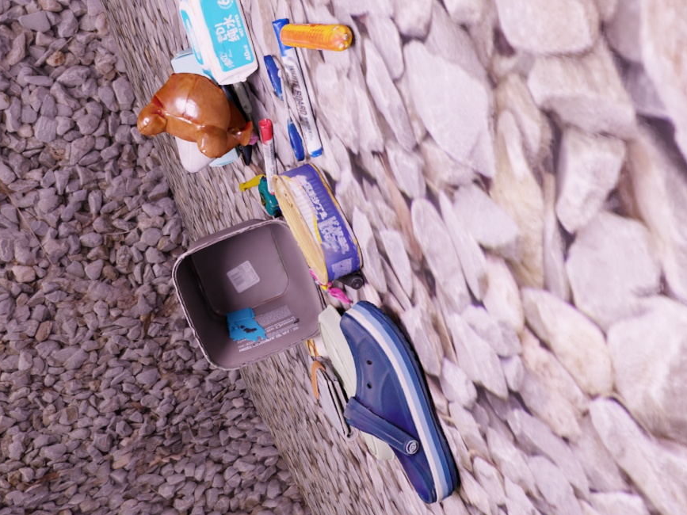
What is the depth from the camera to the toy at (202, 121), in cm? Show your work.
Edge pixels: (146, 105), (253, 144)
Real size across the view ≈ 15.2 cm
Apparent size = √((253 - 146)² + (144 - 105)²) = 114 px
Focal length ≈ 730 px
Distance from the camera = focal length · real size / apparent size = 730 · 15.2 / 114 = 97.3 cm
